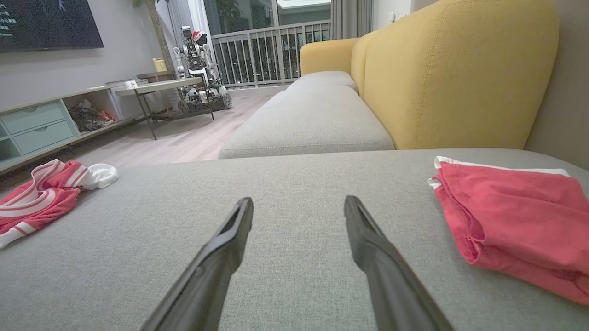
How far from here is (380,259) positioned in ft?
0.243

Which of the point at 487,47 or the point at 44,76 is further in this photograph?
the point at 44,76

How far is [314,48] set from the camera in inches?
104.50

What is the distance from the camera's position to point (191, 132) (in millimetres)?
2287

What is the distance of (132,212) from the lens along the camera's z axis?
14.08 inches

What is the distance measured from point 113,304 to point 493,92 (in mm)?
794

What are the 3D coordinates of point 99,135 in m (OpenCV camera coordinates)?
(-2.256, -0.558, 2.551)

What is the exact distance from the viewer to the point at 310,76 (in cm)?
230.3

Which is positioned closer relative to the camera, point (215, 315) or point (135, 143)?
point (215, 315)

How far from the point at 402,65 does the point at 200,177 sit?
2.094 feet

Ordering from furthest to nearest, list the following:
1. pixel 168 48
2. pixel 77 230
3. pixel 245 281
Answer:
pixel 168 48 → pixel 77 230 → pixel 245 281

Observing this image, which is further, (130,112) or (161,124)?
(161,124)

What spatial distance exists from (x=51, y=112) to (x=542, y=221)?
2737mm

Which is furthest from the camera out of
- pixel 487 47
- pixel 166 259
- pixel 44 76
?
pixel 44 76

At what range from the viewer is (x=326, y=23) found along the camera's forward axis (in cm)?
344.7

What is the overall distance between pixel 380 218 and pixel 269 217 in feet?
0.469

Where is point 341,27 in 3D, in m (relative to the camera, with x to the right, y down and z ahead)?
(0.686, -2.291, 3.274)

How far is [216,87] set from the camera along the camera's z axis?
303.7cm

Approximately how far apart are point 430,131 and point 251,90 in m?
3.891

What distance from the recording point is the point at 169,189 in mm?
412

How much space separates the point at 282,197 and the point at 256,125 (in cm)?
53.7

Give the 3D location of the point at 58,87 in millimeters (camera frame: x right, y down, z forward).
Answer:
(-2225, -912, 2023)

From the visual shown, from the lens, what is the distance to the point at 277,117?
86.2 cm
